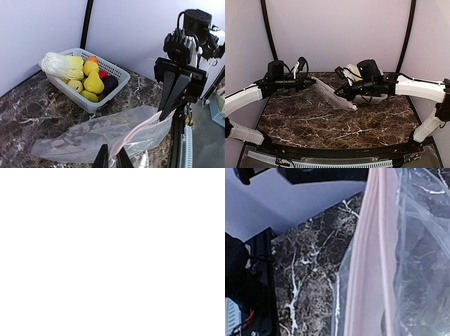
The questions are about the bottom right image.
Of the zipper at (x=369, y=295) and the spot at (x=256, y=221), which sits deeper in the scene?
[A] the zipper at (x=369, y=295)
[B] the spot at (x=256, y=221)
B
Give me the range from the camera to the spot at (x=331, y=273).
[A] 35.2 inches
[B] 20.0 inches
B
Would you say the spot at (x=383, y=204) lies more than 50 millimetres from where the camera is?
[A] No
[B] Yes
B
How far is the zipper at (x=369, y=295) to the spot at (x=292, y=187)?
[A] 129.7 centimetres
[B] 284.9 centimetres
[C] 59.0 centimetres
C
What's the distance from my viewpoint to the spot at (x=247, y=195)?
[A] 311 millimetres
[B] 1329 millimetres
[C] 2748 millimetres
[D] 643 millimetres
D
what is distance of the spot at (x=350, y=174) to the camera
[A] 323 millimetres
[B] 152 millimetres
B
